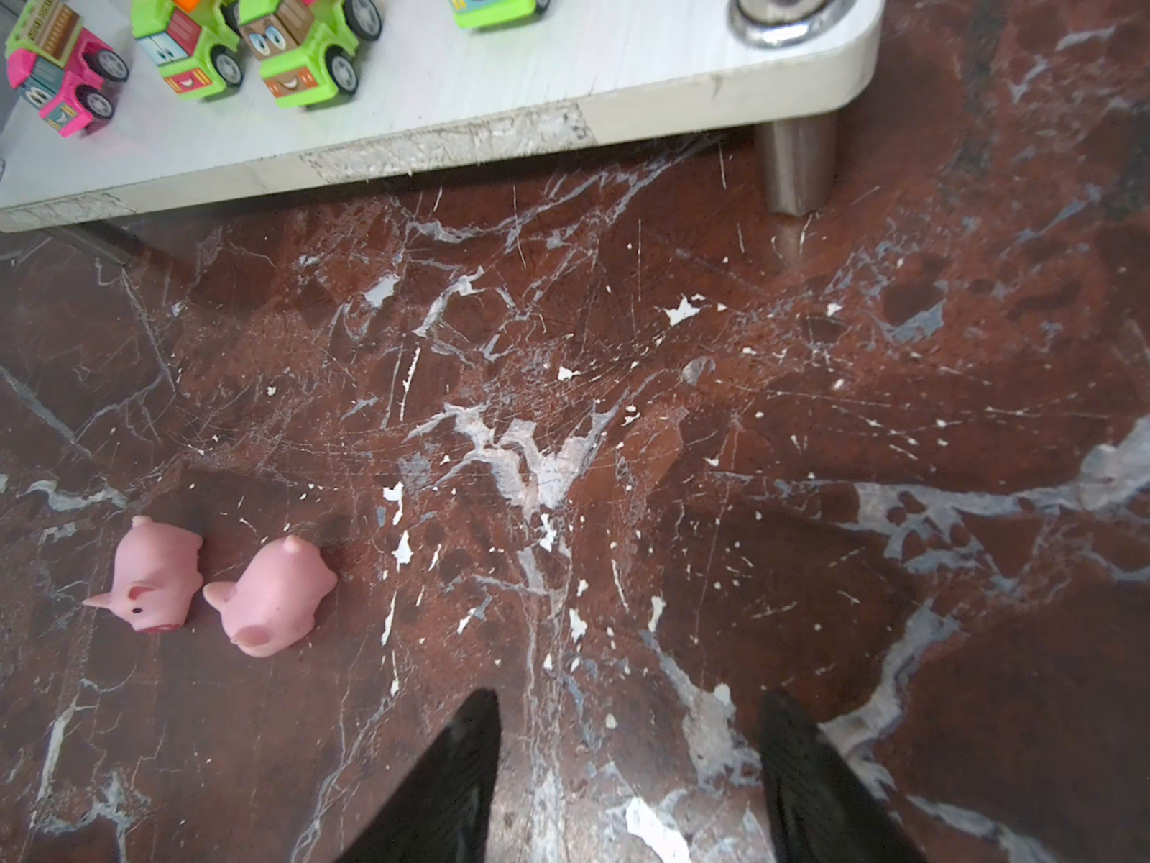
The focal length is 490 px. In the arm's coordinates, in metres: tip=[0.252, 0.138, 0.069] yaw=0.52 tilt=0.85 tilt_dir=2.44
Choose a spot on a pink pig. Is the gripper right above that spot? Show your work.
Pink pig: pixel (264, 603)
Where the gripper would land: (691, 673)
Error right in the image ≈ -0.159 m
Error up in the image ≈ 0.021 m
Image right, in the arm's axes = (cos(yaw), sin(yaw)) = (cos(0.52), sin(0.52)) = (0.868, 0.497)
Image up, in the arm's axes = (-sin(yaw), cos(yaw)) = (-0.497, 0.868)
Move = error right × image right + error up × image up = -0.159 × (0.868, 0.497) + 0.021 × (-0.497, 0.868) = (-0.148, -0.061) m
Goal = tip + move = (0.252, 0.138) + (-0.148, -0.061) = (0.104, 0.077) m
Length of the move = √((-0.148)² + (-0.061)²) = 0.160 m
Lined up (within 0.02 m)? 0.160 ≥ 0.02, so no
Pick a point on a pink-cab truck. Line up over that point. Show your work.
Pink-cab truck: pixel (63, 64)
Where the gripper would land: (691, 673)
Error right in the image ≈ -0.275 m
Error up in the image ≈ 0.256 m
Image right, in the arm's axes = (cos(yaw), sin(yaw)) = (cos(0.52), sin(0.52)) = (0.868, 0.497)
Image up, in the arm's axes = (-sin(yaw), cos(yaw)) = (-0.497, 0.868)
Move = error right × image right + error up × image up = -0.275 × (0.868, 0.497) + 0.256 × (-0.497, 0.868) = (-0.366, 0.086) m
Goal = tip + move = (0.252, 0.138) + (-0.366, 0.086) = (-0.114, 0.224) m
Length of the move = √((-0.366)² + 0.086²) = 0.376 m
Already lined up (within 0.02 m)? 0.376 ≥ 0.02, so no
